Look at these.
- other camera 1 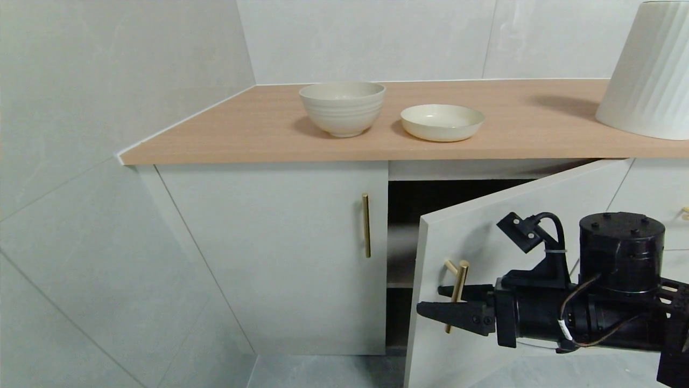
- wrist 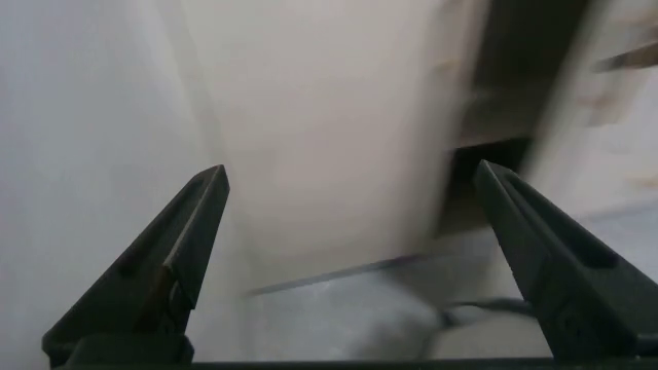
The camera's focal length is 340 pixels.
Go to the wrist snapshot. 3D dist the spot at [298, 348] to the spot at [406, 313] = 27 cm
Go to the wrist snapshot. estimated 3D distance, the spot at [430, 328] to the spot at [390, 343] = 10 cm
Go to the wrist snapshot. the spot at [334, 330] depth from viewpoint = 80 cm
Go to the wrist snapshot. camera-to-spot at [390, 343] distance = 78 cm
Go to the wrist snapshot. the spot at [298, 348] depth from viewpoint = 77 cm
